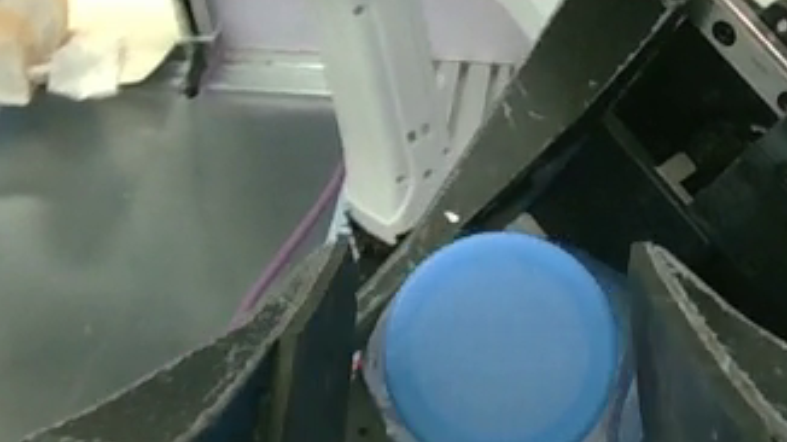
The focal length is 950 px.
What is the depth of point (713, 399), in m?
0.092
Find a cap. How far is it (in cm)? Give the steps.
Pixel: (503, 353)
Edge pixels: (405, 281), (595, 423)
Apparent size = sqrt((595 - 405)^2 + (423 - 281)^2) = 237 px
Actual size ≈ 3.1 cm
Depth = focal length * actual size / apparent size = 950 * 3.1 / 237 = 12.4 cm
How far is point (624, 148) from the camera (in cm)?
20.1
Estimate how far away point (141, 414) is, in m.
0.085
